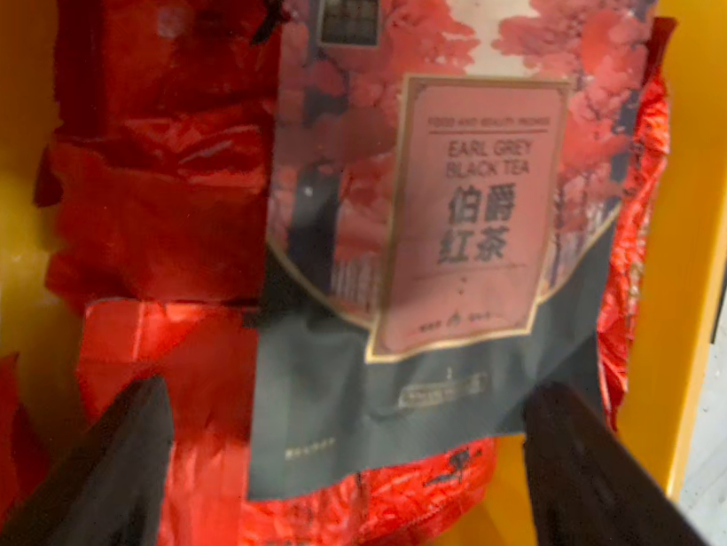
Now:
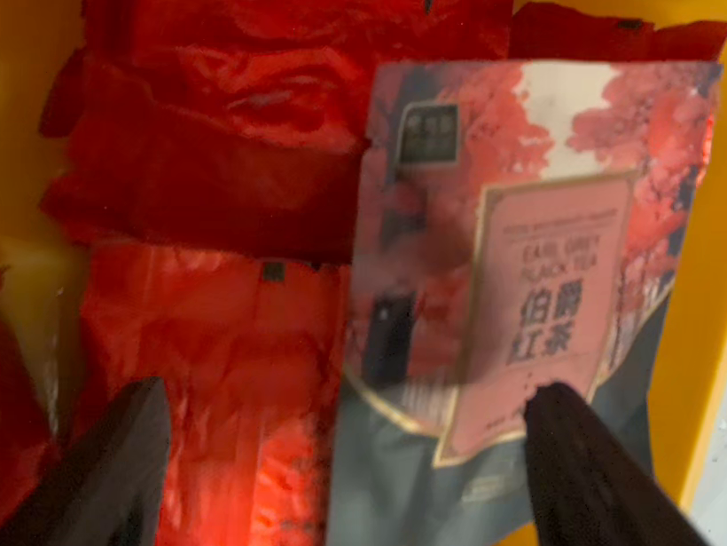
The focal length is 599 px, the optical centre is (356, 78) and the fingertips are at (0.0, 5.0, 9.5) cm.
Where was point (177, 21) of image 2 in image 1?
[142, 91]
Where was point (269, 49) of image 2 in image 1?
[214, 106]
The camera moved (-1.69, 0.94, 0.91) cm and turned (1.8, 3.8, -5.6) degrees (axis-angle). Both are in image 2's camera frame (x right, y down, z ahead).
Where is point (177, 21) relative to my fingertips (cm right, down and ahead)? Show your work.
In image 1: (142, 91)
Lens distortion: small
Corrected for the turn = (142, 91) rotated by (-1.8, -3.8, 5.6) degrees = (95, 87)
Shift in x = 95 - 177 = -82 px
Pixels from centre = 95 - 356 = -261 px
Depth = (focal length · move right - pixels from centre · move ahead) / shift = (599 · (-1.69) - (-261) · 0.91) / (-82) = (-1012.31 - (-237.51)) / (-82) = -774.8 / (-82) = 9.4 cm
Right of the camera = (x - centre x) · depth / focal length = (177 - 356) · 9.4 / 599 = -2.8 cm
Down from the camera = (y - centre y) · depth / focal length = (21 - 78) · 9.4 / 599 = -0.9 cm
Offset = (right, down, depth) - fingertips = (-2.8, -0.9, 9.4) - (0.0, 5.0, 9.5) = (-2.8, -5.9, -0.1) cm
Is that point where the fingertips would close? no
